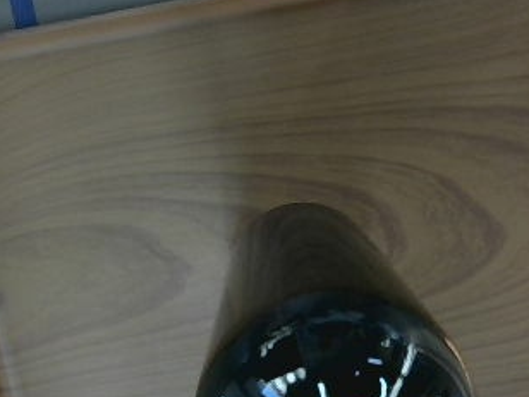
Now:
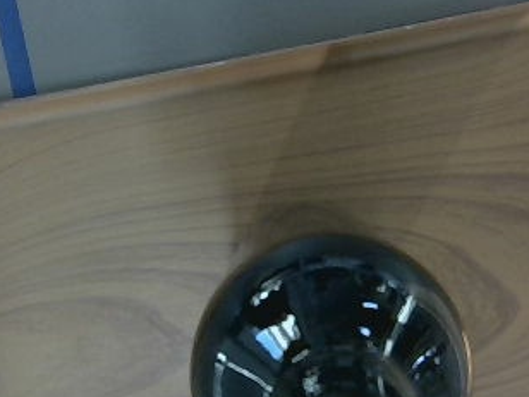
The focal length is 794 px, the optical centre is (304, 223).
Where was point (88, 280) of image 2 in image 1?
[90, 209]
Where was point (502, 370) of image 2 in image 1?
[489, 298]
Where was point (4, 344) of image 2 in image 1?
[10, 269]
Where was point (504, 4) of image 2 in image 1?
out of view
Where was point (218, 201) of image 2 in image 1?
[215, 132]
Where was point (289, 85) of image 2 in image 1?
[284, 18]
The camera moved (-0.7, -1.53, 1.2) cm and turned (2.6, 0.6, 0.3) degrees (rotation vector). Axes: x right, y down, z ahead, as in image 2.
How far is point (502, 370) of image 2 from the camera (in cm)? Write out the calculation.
Same point in image 1: (489, 298)
Lens distortion: small
Corrected for the turn = (489, 298) rotated by (-2.6, -0.6, -0.3) degrees = (482, 333)
Shift in y = 333 − 370 = -37 px
Pixels from centre = 333 − 223 = 110 px
Depth = (focal length × move down − pixels from centre × move ahead) / shift = (794 × (-1.53) − 110 × 1.2) / (-37) = (-1214.82 − 132) / (-37) = -1346.82 / (-37) = 36.4 cm
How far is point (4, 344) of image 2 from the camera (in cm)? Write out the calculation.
Same point in image 1: (10, 269)
Lens distortion: small
Corrected for the turn = (10, 269) rotated by (-2.6, -0.6, -0.3) degrees = (0, 307)
Shift in y = 307 − 344 = -37 px
Pixels from centre = 307 − 223 = 84 px
Depth = (focal length × move down − pixels from centre × move ahead) / shift = (794 × (-1.53) − 84 × 1.2) / (-37) = (-1214.82 − 100.8) / (-37) = -1315.62 / (-37) = 35.6 cm
